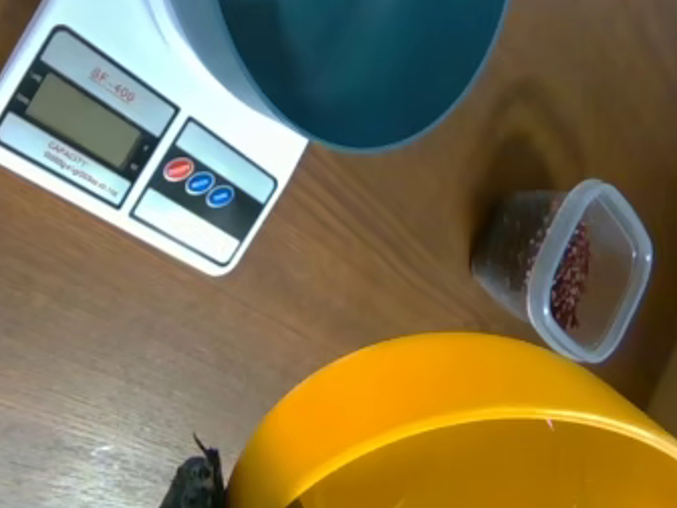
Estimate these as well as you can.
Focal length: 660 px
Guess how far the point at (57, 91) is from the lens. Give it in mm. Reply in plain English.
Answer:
The point at (57, 91) appears at a camera distance of 263 mm.
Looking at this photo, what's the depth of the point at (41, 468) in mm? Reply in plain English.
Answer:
The scene depth at the point at (41, 468) is 319 mm.
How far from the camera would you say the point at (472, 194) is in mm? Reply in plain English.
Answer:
The point at (472, 194) sits 518 mm from the camera.
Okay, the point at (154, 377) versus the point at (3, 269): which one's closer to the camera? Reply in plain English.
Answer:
Between the point at (154, 377) and the point at (3, 269), the lens is nearest to the point at (3, 269).
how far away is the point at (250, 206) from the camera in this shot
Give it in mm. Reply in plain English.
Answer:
The point at (250, 206) appears at a camera distance of 348 mm.
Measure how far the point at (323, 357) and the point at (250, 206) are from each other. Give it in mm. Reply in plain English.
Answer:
The real-world distance between the point at (323, 357) and the point at (250, 206) is approximately 143 mm.
